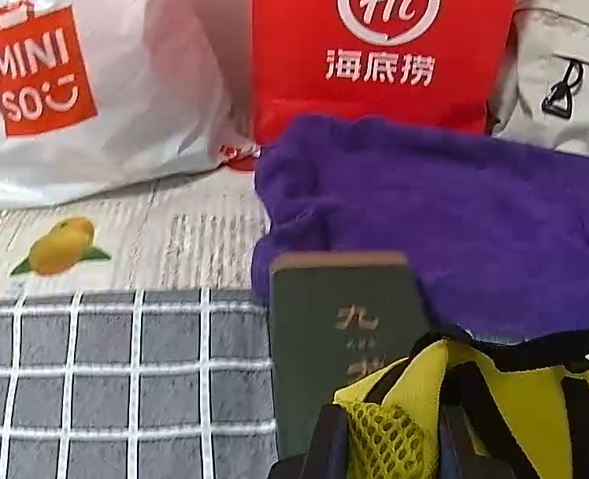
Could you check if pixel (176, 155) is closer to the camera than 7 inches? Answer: no
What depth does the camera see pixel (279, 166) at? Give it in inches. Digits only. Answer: 15.0
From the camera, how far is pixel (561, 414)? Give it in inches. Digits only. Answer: 4.7
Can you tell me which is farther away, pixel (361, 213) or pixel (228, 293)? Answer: pixel (361, 213)
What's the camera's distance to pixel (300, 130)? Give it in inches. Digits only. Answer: 16.8
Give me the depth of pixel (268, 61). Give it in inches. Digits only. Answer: 16.4
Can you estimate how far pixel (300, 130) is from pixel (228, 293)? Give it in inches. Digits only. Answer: 6.7
